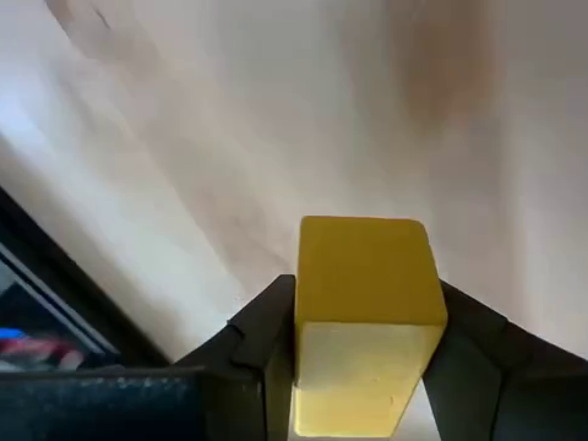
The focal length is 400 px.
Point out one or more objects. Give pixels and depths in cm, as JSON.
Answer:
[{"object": "table", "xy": [287, 110], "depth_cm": 13.4}, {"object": "yellow block", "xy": [359, 312], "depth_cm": 7.3}]

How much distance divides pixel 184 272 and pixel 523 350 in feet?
0.556

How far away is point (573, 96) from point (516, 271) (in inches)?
2.84

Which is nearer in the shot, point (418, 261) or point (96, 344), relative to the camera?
point (418, 261)

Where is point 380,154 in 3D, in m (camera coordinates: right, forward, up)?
(0.030, 0.136, 0.023)

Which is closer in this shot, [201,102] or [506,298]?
[201,102]

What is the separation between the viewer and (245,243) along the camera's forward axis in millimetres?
180

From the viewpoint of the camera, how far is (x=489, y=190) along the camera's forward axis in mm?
135

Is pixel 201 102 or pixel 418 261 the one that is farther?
pixel 201 102

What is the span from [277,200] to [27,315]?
174 millimetres

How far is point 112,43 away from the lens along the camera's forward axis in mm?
134

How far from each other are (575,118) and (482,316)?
0.078 meters

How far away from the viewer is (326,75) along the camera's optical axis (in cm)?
12.4

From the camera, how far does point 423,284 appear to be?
7.7 cm

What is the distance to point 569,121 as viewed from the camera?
114 millimetres

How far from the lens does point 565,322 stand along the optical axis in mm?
164

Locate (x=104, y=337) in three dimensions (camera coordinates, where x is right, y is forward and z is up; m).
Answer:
(-0.114, 0.244, -0.071)

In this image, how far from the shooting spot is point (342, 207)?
15.4 cm
